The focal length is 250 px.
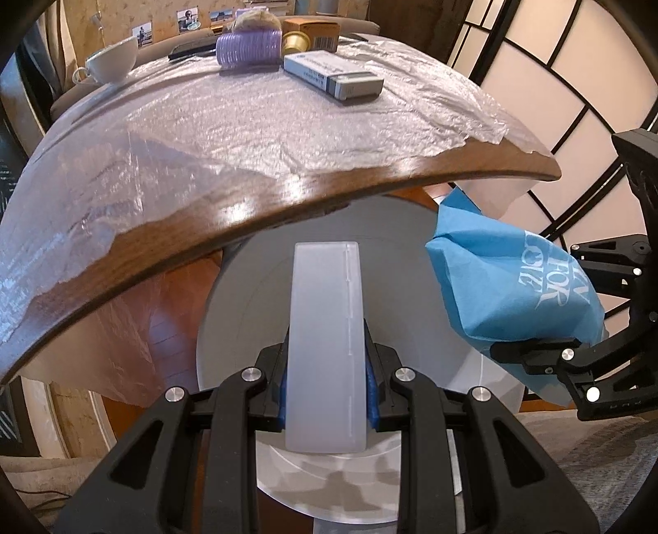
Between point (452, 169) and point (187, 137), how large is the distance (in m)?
0.181

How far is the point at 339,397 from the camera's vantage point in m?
0.070

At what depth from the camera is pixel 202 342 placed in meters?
0.155

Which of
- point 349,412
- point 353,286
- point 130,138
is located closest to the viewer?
point 349,412

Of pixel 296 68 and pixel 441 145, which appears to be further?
pixel 296 68

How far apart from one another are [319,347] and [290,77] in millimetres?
233

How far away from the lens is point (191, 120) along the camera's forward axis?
0.143m

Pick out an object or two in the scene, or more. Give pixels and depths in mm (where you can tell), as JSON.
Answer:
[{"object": "round grey bin", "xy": [247, 296], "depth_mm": 177}, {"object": "wooden table", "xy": [263, 209], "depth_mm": 113}, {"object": "purple hair roller", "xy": [249, 48]}, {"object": "gold capsule", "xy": [294, 41]}, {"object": "cardboard box", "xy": [313, 31]}, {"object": "flat frosted white plastic box", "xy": [325, 346], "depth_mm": 79}]

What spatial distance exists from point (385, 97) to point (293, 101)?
8.5cm

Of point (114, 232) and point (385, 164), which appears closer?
point (114, 232)

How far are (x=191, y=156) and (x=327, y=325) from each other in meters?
0.125

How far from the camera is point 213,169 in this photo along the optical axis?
12.1 centimetres

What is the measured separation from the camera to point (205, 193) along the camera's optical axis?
0.372ft

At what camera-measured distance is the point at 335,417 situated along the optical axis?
6.6cm

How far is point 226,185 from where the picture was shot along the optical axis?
11.7 cm

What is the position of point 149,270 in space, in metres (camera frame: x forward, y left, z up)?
(0.095, 0.081, -0.001)

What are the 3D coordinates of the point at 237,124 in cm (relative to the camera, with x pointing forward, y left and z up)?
(14.3, 6.0, 9.7)

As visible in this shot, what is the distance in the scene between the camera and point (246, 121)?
0.145 meters
